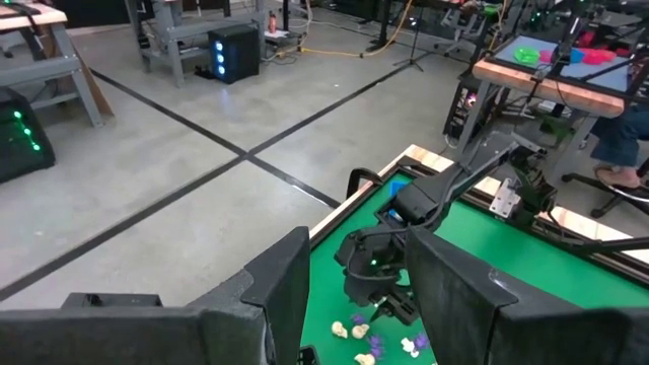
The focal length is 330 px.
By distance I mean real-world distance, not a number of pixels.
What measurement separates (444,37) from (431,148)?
2.935 m

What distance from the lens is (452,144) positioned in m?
2.815

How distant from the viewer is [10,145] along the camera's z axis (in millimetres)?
1999

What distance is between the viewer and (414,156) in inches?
42.82

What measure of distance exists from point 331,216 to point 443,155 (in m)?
2.082

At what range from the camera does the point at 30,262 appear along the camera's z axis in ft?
5.240

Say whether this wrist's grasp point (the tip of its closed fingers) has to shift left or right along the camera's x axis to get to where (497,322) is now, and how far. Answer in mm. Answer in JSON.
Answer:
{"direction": "right", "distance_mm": 20}

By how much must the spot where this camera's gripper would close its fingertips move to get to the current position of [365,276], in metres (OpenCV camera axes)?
(0.049, 0.124, 0.407)

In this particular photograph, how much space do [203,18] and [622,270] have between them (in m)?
3.761

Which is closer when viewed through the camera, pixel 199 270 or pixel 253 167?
pixel 199 270

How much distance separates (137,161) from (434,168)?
210.5 centimetres

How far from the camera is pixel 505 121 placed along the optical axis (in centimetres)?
268.7

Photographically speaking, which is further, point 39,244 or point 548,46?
point 548,46

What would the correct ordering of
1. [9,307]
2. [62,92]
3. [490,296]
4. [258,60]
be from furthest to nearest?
[258,60] → [62,92] → [9,307] → [490,296]

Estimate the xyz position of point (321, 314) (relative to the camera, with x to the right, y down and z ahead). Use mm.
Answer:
(-12, 252, 638)

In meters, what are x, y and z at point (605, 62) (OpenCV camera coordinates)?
(1.692, -0.750, 1.974)

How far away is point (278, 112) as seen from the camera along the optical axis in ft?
10.037

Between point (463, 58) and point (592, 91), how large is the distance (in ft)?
10.996

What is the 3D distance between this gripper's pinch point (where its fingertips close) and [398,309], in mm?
492

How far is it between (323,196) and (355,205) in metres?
1.275

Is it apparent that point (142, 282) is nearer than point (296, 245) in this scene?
No

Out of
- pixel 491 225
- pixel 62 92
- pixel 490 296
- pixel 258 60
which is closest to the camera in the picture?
pixel 490 296

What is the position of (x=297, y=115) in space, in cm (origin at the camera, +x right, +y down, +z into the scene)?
(-28.0, -65.1, 303.3)

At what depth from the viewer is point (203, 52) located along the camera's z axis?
3379mm

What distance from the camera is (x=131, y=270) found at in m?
1.601

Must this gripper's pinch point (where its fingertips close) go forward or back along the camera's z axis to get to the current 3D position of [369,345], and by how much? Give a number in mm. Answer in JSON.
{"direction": "forward", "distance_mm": 488}

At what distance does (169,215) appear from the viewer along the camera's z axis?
1918 millimetres
